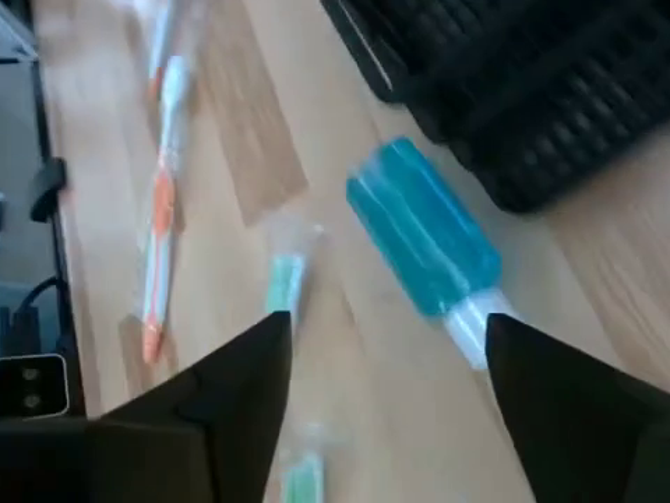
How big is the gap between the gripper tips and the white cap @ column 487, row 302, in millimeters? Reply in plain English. The white cap @ column 487, row 302 is located 54 millimeters from the end effector's fingertips.
